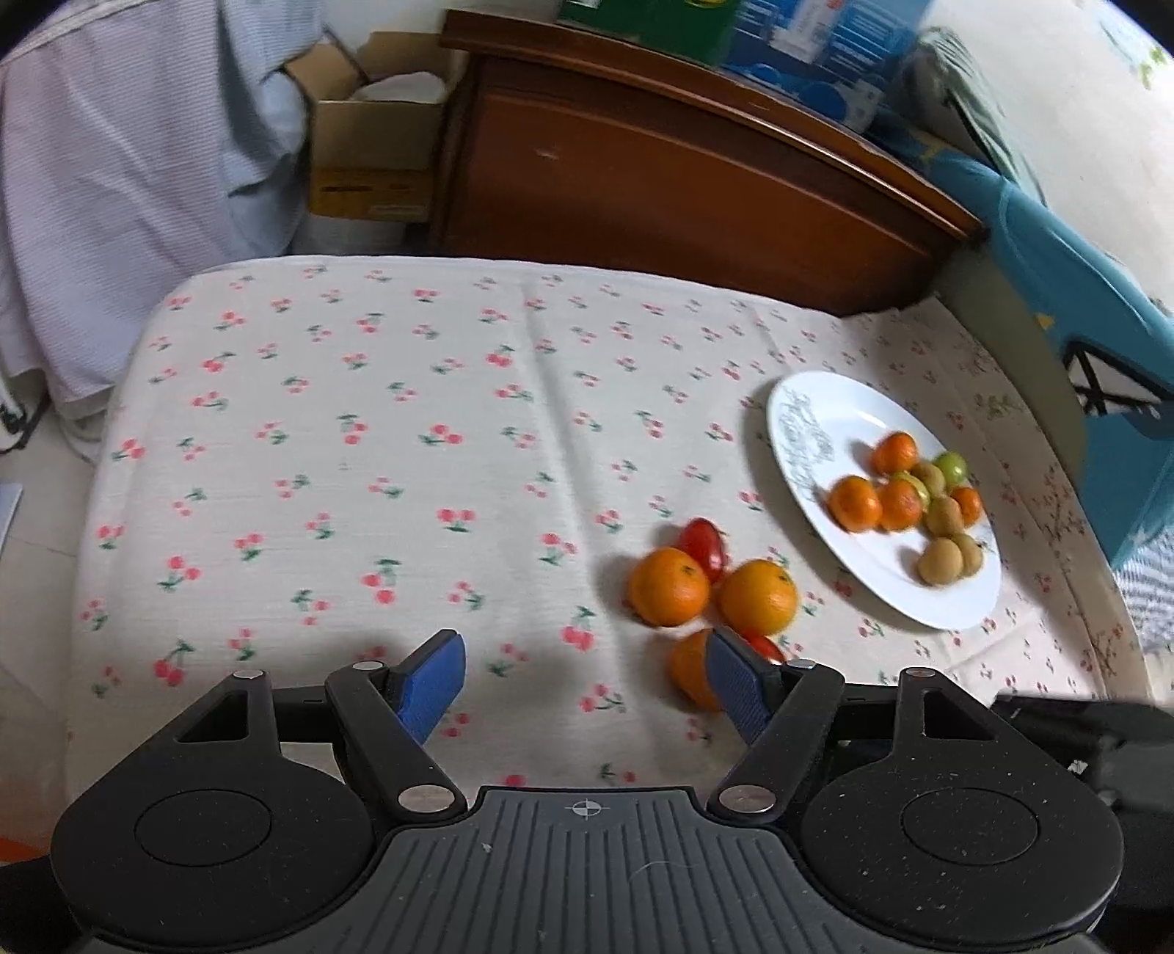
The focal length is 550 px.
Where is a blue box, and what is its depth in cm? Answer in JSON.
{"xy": [845, 81], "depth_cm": 42.4}
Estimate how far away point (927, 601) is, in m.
0.27
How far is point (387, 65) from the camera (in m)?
0.52
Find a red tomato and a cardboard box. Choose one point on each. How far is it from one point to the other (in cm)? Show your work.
Red tomato: pixel (698, 541), depth ≈ 23.4 cm
Cardboard box: pixel (373, 153), depth ≈ 41.4 cm
Difference in the image plane ≈ 43.3 cm
Depth difference = 41.4 - 23.4 = 18.0 cm
Straight-line distance = sqrt(difference in the image plane^2 + depth difference^2) = sqrt(43.3^2 + 18.0^2) = 46.9 cm
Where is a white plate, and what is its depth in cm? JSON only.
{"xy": [825, 422], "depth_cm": 34.3}
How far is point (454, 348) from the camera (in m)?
0.28
